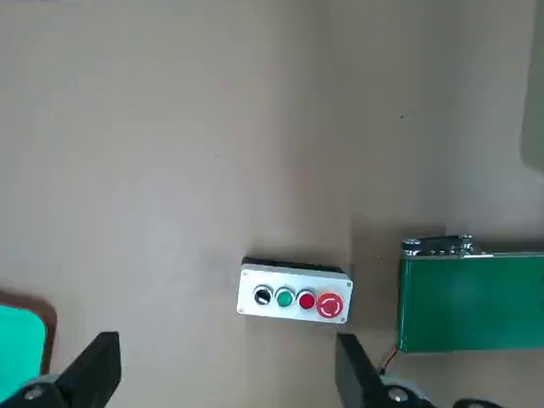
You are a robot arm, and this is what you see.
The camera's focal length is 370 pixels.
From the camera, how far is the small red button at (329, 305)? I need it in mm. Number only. 539
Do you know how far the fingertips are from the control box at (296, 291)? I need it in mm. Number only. 409
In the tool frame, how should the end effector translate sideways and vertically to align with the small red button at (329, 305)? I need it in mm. 118 to the right; 122 down
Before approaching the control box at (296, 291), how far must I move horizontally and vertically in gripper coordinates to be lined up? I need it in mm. 71 to the right; 106 down
